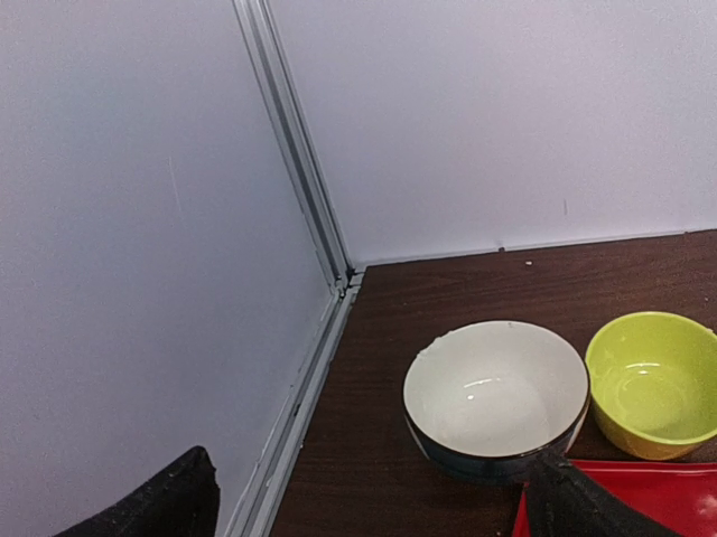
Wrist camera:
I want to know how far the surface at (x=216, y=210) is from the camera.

30.5 cm

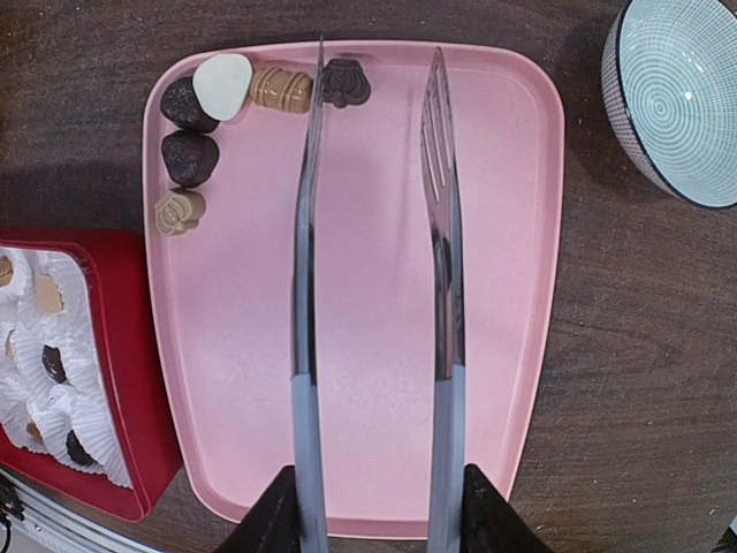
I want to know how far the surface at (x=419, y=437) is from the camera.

22.4 cm

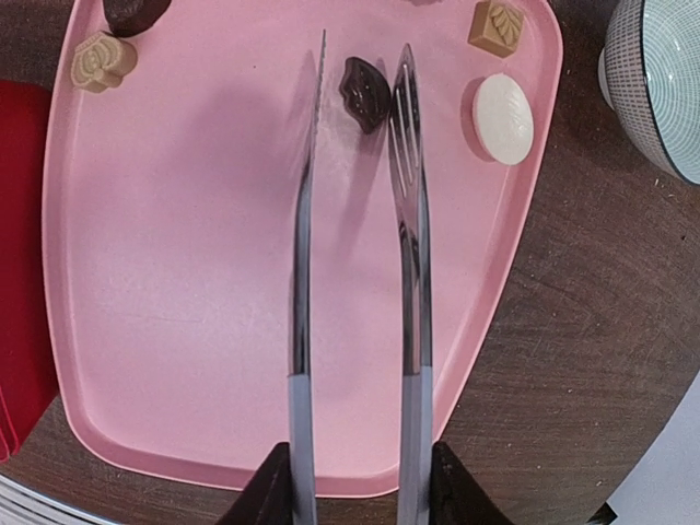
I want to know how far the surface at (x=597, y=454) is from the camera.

27.8 cm

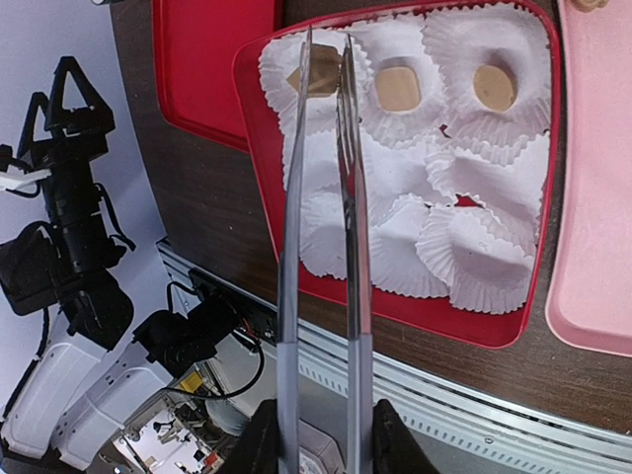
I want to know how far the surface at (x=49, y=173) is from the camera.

23.8 cm

